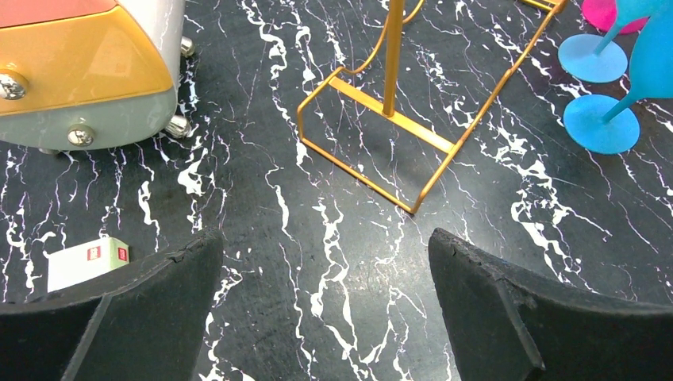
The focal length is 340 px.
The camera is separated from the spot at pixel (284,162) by 14.8in.
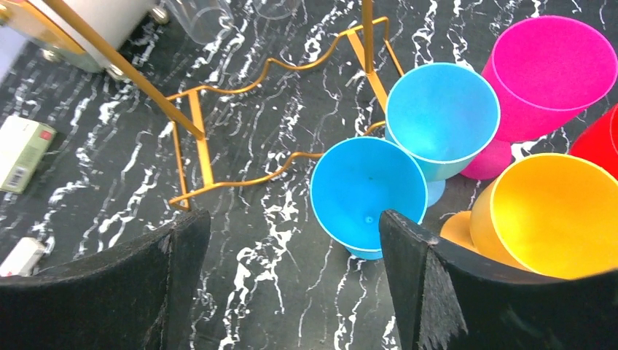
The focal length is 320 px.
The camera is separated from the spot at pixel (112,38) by 18.1in.
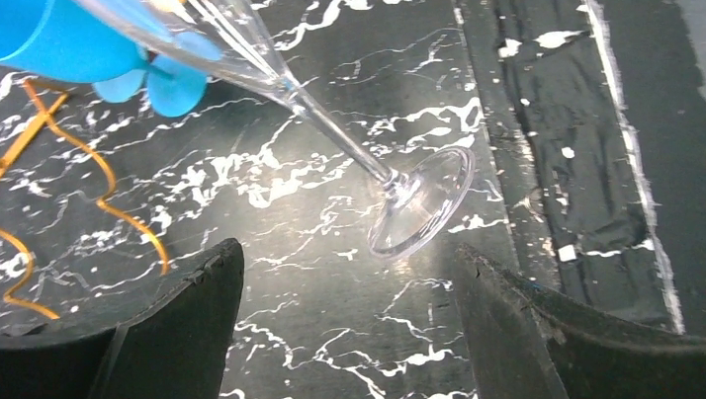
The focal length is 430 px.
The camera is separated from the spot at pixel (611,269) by 12.0in.
